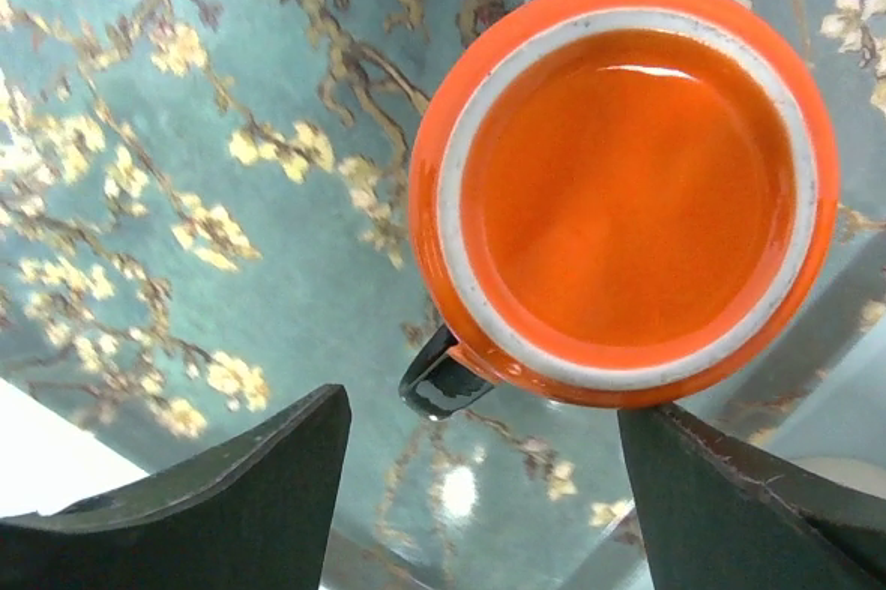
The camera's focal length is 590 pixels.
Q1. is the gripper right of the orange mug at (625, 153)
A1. no

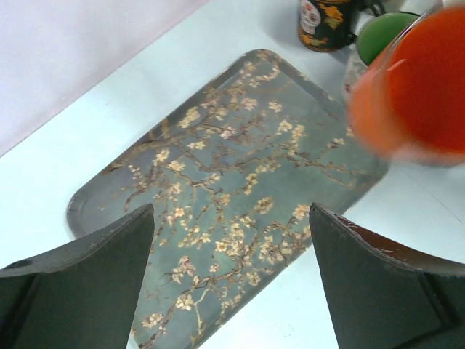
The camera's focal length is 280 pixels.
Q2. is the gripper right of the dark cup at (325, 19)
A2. no

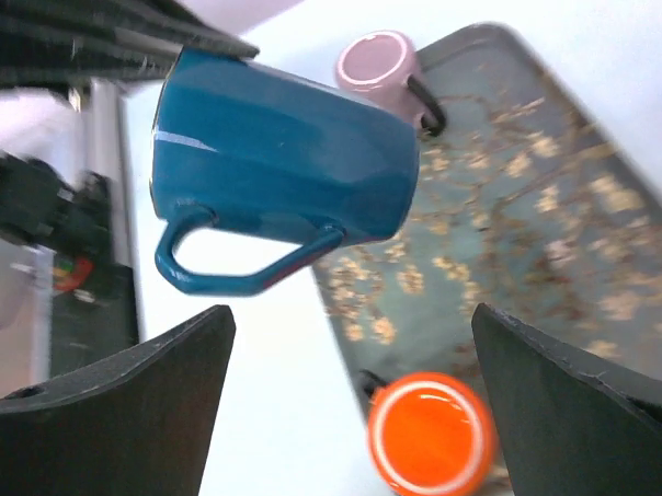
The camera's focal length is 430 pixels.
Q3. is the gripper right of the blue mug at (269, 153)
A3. yes

